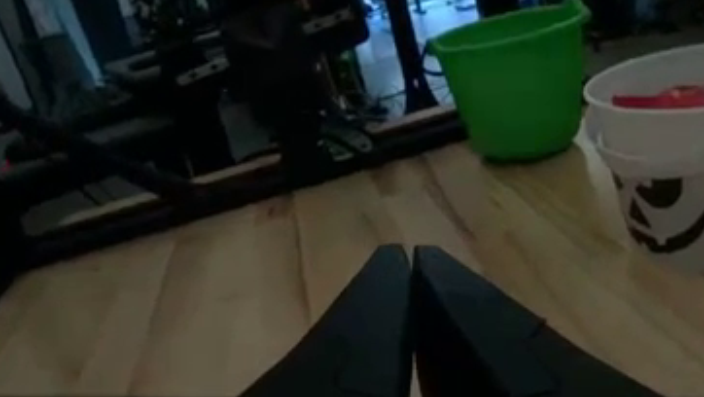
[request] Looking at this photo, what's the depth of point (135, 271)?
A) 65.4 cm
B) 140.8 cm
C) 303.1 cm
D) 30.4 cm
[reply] A) 65.4 cm
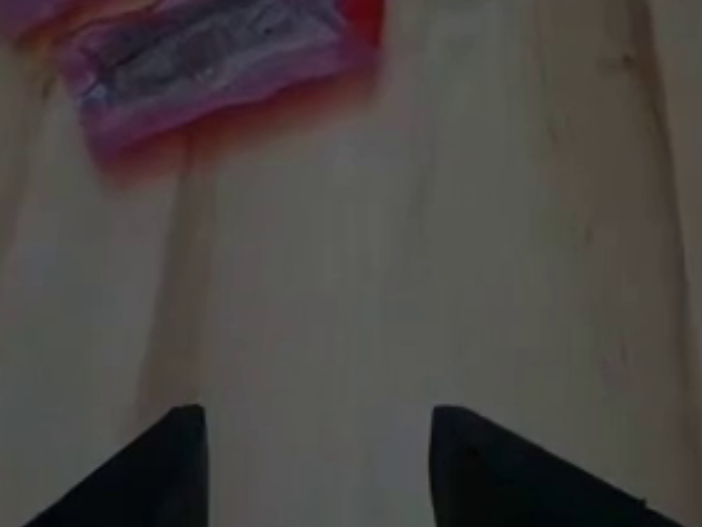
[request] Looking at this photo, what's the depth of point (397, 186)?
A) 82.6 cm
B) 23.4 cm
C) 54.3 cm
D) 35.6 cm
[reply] B) 23.4 cm
